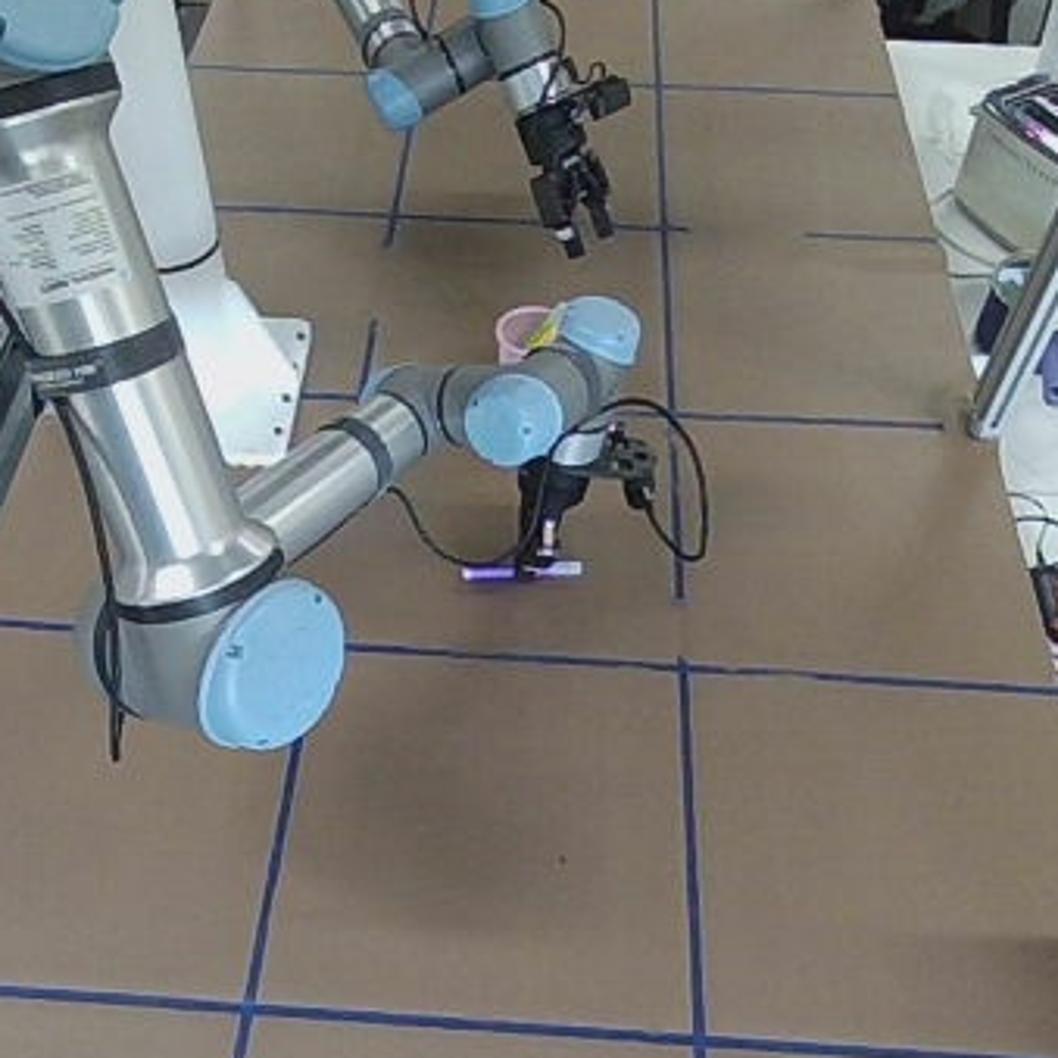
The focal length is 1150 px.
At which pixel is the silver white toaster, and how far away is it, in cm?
(1028, 138), 176.3 cm
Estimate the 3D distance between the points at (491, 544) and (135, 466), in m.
0.676
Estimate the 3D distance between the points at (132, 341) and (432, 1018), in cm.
62.7
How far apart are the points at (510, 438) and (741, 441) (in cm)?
54.9
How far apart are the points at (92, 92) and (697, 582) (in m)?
0.863
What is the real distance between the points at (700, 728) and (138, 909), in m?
0.585
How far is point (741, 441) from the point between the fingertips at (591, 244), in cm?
30.8
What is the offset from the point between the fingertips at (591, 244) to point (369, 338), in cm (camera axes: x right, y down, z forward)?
-28.6, 8.1, 11.9
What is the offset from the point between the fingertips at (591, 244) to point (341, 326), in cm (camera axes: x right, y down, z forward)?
-32.5, 6.0, 13.1
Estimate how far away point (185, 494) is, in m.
0.714
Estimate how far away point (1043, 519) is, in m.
1.495
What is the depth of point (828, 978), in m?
1.042
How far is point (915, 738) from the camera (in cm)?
119.0
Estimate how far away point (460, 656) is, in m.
1.246
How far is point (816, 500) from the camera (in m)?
1.388
